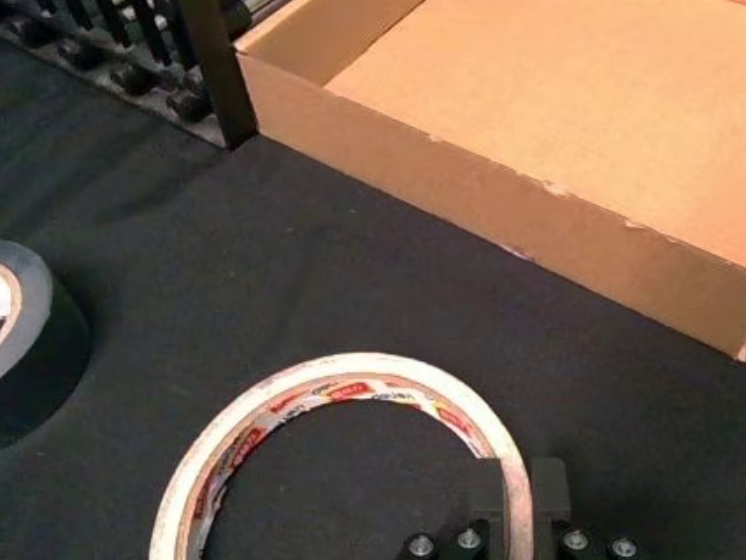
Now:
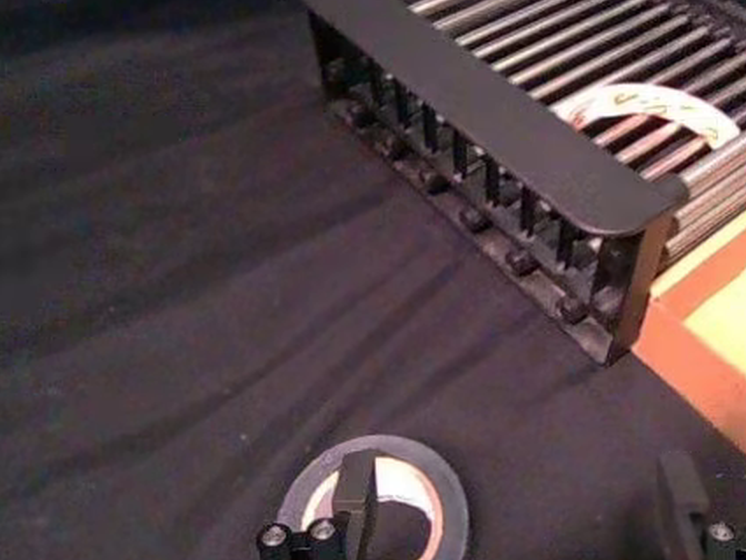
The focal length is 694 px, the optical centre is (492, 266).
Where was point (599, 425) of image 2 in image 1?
[227, 200]
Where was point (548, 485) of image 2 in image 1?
[174, 261]
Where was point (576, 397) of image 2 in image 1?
[202, 183]
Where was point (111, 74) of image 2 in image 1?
out of view
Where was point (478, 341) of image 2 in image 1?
[93, 161]
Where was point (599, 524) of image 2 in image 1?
[229, 279]
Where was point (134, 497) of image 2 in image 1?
out of view
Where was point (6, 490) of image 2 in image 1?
out of view
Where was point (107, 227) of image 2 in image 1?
out of view
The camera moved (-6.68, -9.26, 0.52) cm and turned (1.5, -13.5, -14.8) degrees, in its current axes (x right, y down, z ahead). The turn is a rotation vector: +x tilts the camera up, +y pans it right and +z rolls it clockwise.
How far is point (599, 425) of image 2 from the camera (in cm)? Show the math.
In image 1: (227, 200)
Lens distortion: small
With the camera's turn undone = (227, 200) rotated by (-1.5, 13.5, 14.8) degrees = (422, 180)
Disparity in y = 180 - 425 = -245 px
Pixels from centre = 180 - 266 = -86 px
Depth = (focal length * move down - pixels from centre * move ahead) / disparity = (694 * (-9.26) - (-86) * 0.52) / (-245) = (-6426.44 - (-44.72)) / (-245) = -6381.72 / (-245) = 26.0 cm
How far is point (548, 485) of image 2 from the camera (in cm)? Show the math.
In image 1: (174, 261)
Lens distortion: small
With the camera's turn undone = (174, 261) rotated by (-1.5, 13.5, 14.8) degrees = (363, 224)
Disparity in y = 224 - 485 = -261 px
Pixels from centre = 224 - 266 = -42 px
Depth = (focal length * move down - pixels from centre * move ahead) / disparity = (694 * (-9.26) - (-42) * 0.52) / (-261) = (-6426.44 - (-21.84)) / (-261) = -6404.6 / (-261) = 24.5 cm
